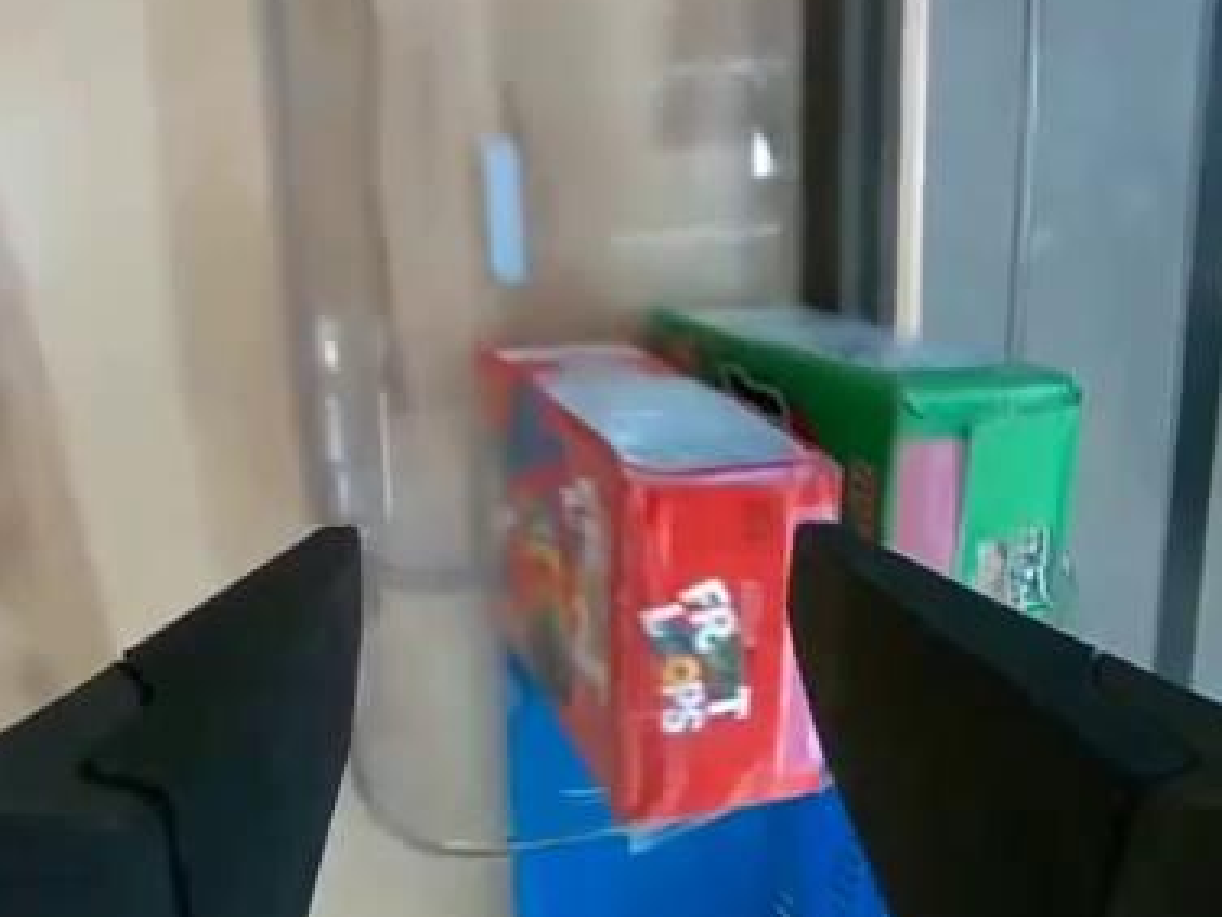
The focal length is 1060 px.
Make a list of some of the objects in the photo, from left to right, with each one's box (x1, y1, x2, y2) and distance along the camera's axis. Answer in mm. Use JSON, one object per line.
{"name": "red box", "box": [481, 345, 838, 826], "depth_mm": 186}
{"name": "green box", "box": [647, 306, 1082, 621], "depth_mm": 199}

